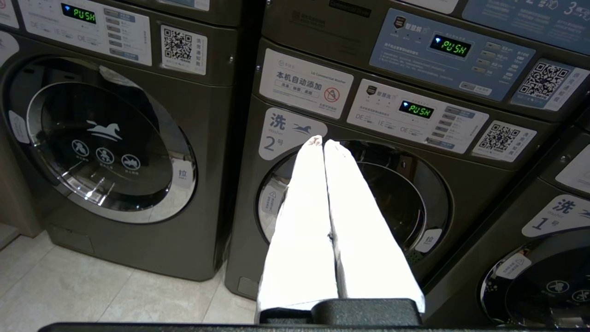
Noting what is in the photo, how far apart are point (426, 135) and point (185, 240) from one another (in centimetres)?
84.4

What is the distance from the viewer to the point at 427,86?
610 mm

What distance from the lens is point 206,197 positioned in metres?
0.939

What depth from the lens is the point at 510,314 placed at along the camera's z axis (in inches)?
37.41

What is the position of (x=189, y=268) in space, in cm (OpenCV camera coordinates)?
(-40.2, 38.1, 116.6)

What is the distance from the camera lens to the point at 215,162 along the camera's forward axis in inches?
33.95

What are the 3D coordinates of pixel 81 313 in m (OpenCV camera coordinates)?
(-0.743, 0.504, 1.059)

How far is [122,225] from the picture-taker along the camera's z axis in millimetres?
1047

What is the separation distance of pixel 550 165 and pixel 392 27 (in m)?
0.506

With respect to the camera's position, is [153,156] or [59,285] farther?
[59,285]

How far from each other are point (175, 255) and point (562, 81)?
120.4 centimetres

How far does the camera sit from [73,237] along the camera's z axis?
1156 millimetres

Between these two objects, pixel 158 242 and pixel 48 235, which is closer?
pixel 158 242

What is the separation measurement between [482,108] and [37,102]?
1.095 metres

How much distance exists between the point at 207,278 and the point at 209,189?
50.3 centimetres

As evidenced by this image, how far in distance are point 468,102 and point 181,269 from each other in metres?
1.109

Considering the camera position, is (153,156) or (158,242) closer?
(153,156)

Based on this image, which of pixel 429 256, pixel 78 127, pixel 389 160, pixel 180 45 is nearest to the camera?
pixel 180 45

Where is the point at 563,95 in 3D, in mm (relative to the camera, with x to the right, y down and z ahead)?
(537, -147, 593)

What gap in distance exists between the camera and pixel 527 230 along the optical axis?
30.76 inches

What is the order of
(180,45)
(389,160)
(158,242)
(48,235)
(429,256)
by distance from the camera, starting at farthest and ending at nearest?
(48,235) → (158,242) → (429,256) → (389,160) → (180,45)

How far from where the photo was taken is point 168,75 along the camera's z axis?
69.8 cm

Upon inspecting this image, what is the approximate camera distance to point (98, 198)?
3.203 feet
